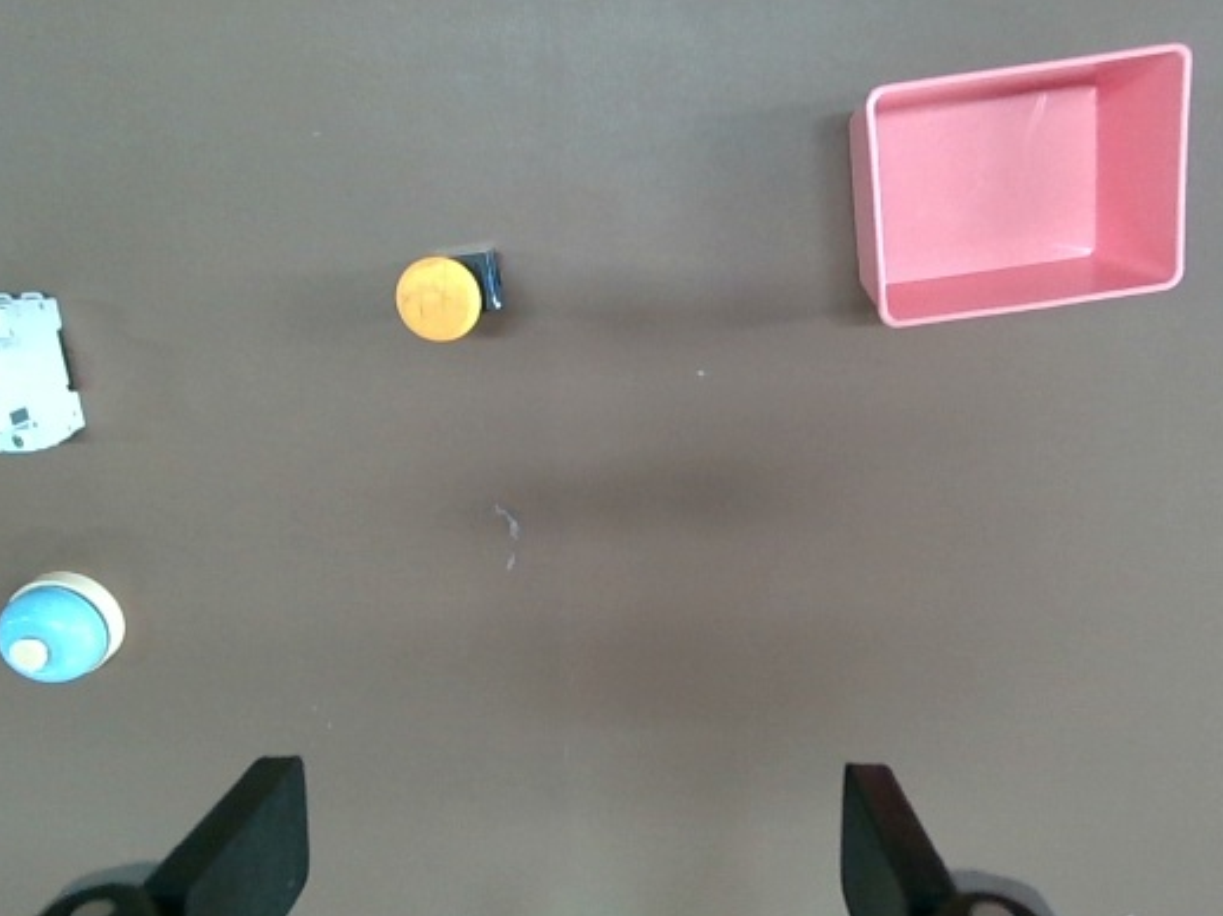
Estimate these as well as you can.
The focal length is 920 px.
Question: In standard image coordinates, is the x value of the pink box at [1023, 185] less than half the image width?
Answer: no

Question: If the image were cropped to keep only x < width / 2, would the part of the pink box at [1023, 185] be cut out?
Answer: yes

